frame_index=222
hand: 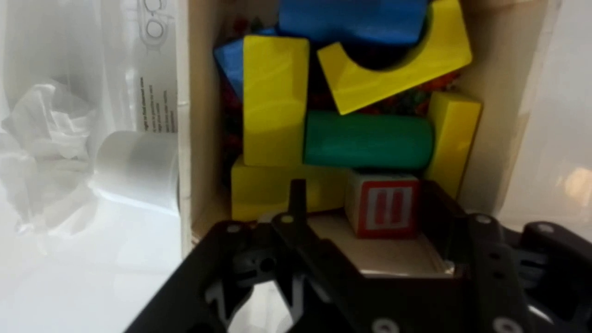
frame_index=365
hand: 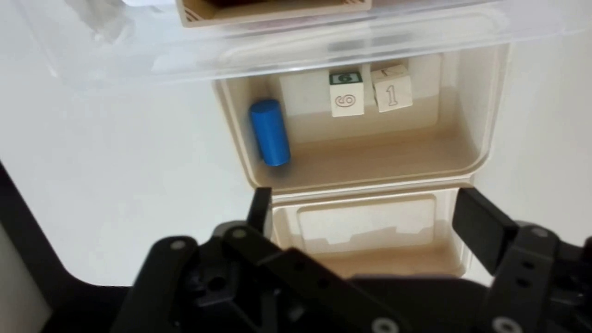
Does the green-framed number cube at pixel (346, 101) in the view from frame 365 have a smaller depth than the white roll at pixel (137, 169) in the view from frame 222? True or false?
false

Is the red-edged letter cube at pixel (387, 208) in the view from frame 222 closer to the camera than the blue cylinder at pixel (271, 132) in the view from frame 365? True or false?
true

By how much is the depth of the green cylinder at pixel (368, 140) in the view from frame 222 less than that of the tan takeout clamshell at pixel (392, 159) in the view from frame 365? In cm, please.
20.8

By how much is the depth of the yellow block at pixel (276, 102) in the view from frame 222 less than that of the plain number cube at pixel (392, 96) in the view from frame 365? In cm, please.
18.6

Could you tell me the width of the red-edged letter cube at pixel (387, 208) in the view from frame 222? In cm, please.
3.4

